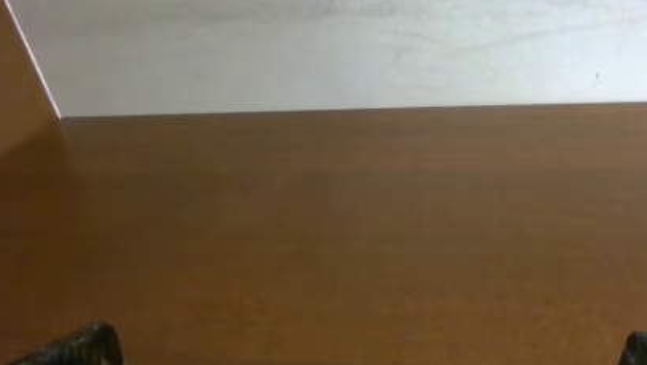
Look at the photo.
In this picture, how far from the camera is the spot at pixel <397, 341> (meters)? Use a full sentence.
The spot at pixel <397, 341> sits 0.323 m from the camera.
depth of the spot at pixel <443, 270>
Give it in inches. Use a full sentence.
In camera coordinates, the spot at pixel <443, 270> has a depth of 14.7 in.
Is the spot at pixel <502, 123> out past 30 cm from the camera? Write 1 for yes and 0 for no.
1
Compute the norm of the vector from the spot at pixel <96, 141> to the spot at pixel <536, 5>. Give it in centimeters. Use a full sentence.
The spot at pixel <96, 141> and the spot at pixel <536, 5> are 54.6 cm apart.
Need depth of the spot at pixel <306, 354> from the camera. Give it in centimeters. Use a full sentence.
The spot at pixel <306, 354> is at a depth of 32.7 cm.
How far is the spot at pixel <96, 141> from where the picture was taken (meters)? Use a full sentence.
The z-distance from the camera to the spot at pixel <96, 141> is 0.673 m.
